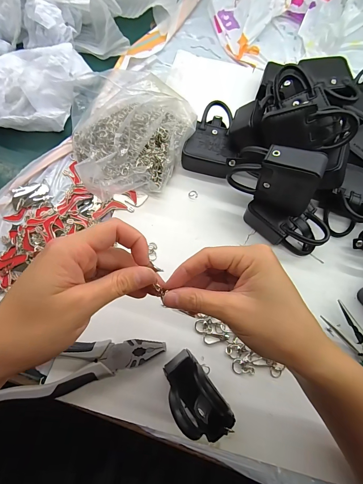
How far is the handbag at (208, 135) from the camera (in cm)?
38.6
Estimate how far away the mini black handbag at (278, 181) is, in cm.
31.1
